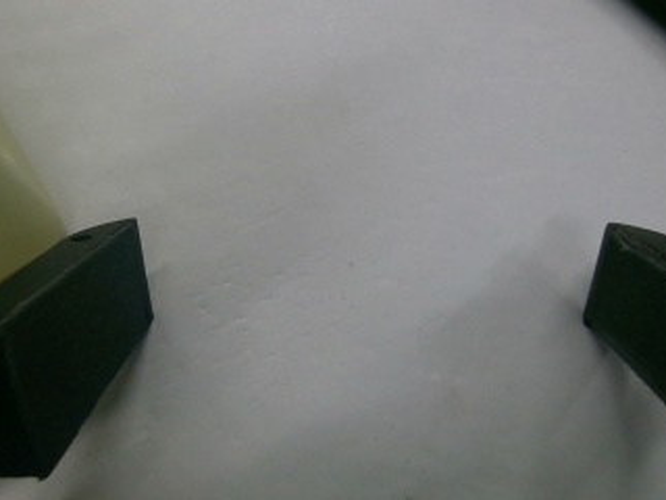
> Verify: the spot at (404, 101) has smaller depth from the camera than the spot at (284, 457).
no
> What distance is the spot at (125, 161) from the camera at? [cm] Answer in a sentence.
The depth is 11 cm.
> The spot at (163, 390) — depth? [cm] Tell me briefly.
Roughly 9 cm from the viewpoint.
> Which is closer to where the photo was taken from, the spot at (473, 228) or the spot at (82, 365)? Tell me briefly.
The spot at (82, 365), by the look of it.
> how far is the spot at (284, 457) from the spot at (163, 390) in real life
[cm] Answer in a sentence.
They're about 3 cm apart.
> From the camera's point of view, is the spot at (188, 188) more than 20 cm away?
no
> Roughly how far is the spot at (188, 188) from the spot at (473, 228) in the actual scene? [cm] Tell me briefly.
Just about 7 cm.
